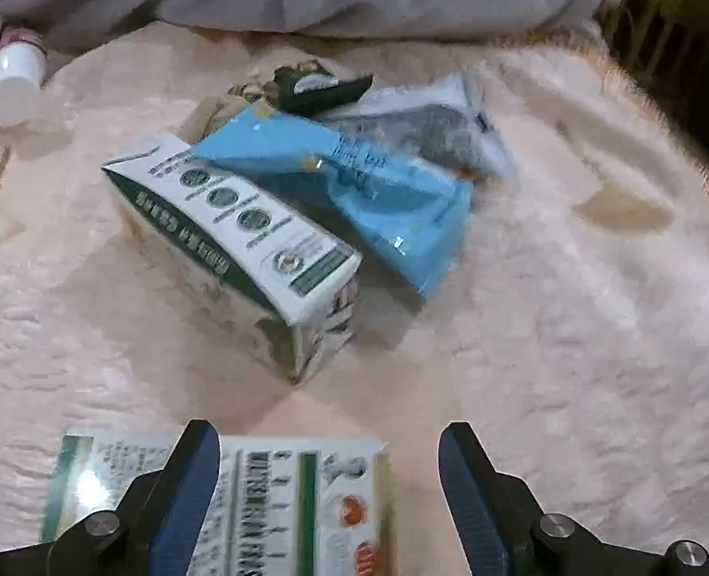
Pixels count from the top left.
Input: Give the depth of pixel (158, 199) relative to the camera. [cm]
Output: 17.3
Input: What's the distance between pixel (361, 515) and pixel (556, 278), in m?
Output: 0.154
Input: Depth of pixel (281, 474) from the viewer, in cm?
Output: 12.9
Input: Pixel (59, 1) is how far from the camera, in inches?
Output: 11.7
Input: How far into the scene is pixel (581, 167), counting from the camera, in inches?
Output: 10.9
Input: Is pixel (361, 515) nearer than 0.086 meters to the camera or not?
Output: No
